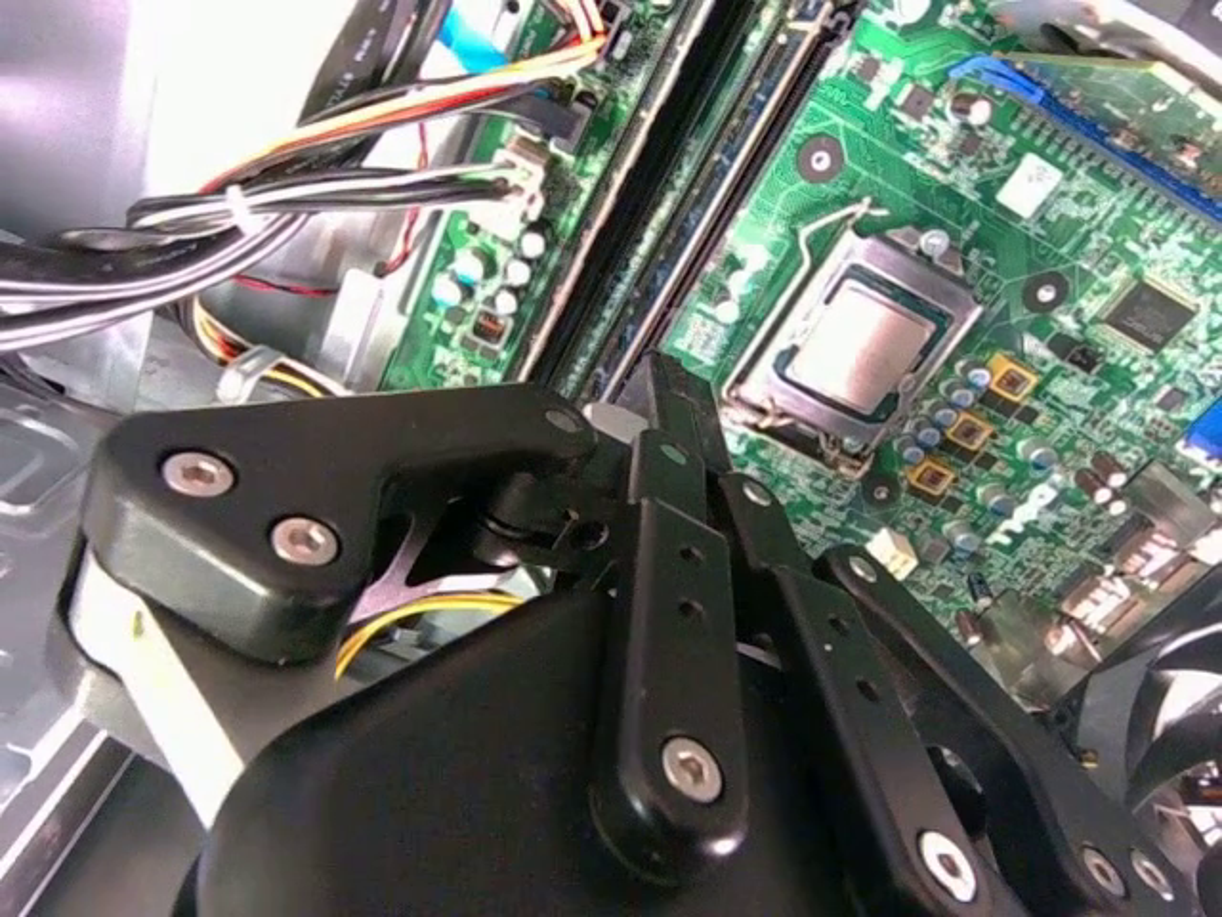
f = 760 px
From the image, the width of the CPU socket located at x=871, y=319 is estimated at 4.9 centimeters.
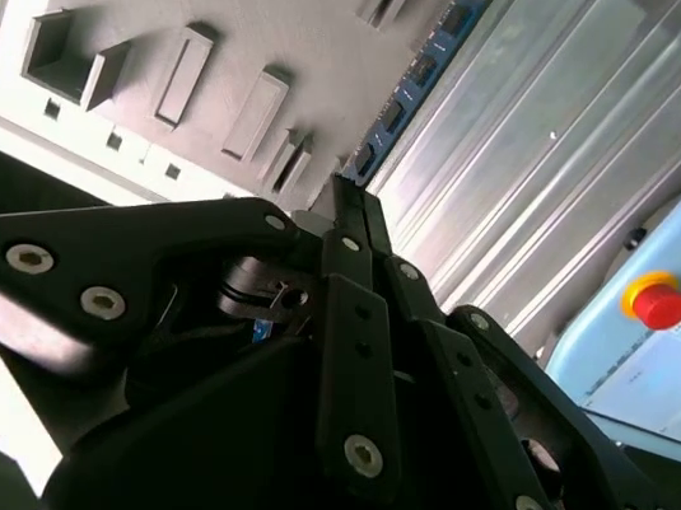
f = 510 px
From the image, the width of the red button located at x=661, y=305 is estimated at 2.8 centimeters.
